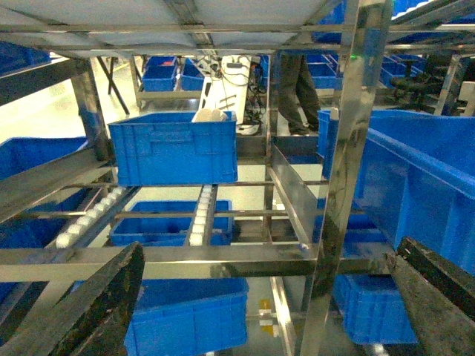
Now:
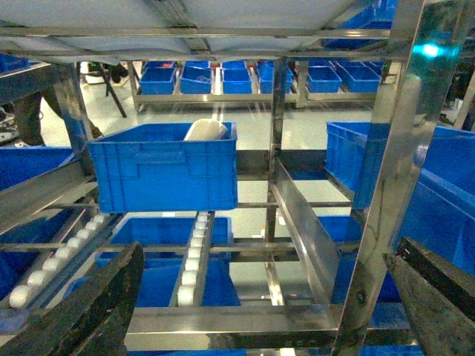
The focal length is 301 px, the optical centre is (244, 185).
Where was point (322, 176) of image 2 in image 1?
[314, 160]
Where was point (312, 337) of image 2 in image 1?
[296, 265]
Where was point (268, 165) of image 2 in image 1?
[265, 150]
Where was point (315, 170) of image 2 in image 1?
[308, 155]
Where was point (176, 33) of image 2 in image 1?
[186, 28]
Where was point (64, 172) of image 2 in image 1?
[80, 157]
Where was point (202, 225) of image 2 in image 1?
[207, 194]
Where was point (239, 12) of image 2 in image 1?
[237, 12]
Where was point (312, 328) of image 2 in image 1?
[296, 258]
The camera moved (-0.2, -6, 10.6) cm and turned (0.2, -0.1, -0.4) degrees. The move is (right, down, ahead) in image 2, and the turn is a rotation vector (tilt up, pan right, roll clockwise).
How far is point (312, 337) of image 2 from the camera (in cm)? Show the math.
Same point in image 1: (296, 265)
Lens distortion: small
Without the rotation = (296, 265) rotated by (-0.2, 0.1, 0.4) degrees = (296, 267)
Disparity in y = 267 − 337 = -70 px
Pixels from centre = 267 − 185 = 82 px
Depth = (focal length × move down − pixels from centre × move ahead) / disparity = (301 × (-6) − 82 × 10.6) / (-70) = (-1806 − 869.2) / (-70) = -2675.2 / (-70) = 38.2 cm
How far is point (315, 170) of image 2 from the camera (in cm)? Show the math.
Same point in image 1: (308, 155)
Lens distortion: small
Without the rotation = (308, 155) rotated by (-0.2, 0.1, 0.4) degrees = (309, 156)
Disparity in y = 156 − 170 = -14 px
Pixels from centre = 156 − 185 = -29 px
Depth = (focal length × move down − pixels from centre × move ahead) / disparity = (301 × (-6) − (-29) × 10.6) / (-14) = (-1806 − (-307.4)) / (-14) = -1498.6 / (-14) = 107.0 cm
